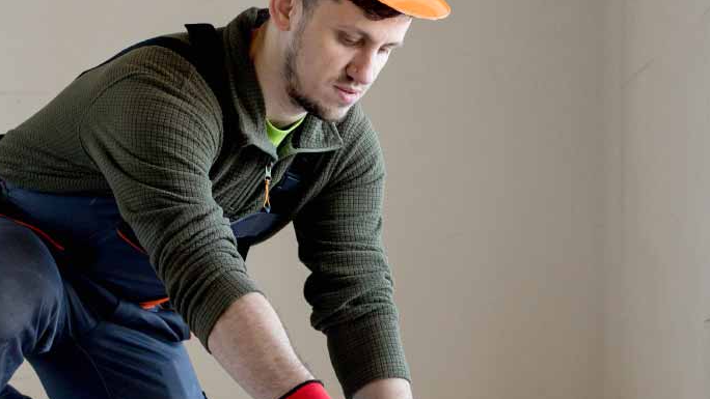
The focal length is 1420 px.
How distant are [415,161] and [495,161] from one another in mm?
230

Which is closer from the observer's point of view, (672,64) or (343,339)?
(343,339)

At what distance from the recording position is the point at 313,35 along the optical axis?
1.94 metres

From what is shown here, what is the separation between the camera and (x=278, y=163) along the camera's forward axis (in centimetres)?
213

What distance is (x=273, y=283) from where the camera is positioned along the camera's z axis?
400 cm

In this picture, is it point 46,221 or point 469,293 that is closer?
point 46,221

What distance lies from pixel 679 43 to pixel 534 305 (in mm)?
936

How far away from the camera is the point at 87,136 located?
2010mm

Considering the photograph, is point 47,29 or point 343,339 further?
point 47,29

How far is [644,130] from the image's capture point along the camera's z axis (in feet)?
12.2

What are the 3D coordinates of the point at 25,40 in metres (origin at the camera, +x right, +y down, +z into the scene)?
(-0.92, -0.44, 4.04)

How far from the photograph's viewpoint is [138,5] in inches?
160

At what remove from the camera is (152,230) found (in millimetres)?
1826

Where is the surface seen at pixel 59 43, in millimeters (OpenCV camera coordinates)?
(-827, -439, 4047)

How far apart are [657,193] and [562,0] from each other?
2.58 feet

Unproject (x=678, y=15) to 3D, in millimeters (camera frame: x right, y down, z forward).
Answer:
(800, -458, 3479)

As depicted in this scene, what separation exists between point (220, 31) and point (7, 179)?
0.44 metres

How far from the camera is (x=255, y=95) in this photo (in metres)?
2.03

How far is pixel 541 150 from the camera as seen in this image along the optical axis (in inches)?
160

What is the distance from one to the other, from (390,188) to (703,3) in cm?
111

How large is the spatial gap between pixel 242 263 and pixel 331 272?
333 millimetres
